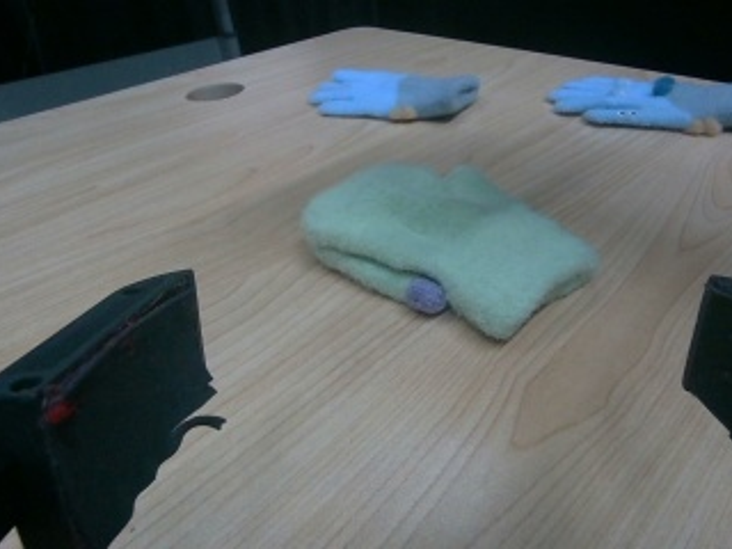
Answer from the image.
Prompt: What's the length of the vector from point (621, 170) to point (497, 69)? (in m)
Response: 0.205

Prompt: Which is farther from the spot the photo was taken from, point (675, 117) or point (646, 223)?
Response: point (675, 117)

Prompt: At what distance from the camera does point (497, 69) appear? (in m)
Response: 0.429

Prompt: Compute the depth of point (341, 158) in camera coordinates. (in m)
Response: 0.307

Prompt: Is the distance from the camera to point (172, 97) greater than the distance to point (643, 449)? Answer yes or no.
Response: Yes

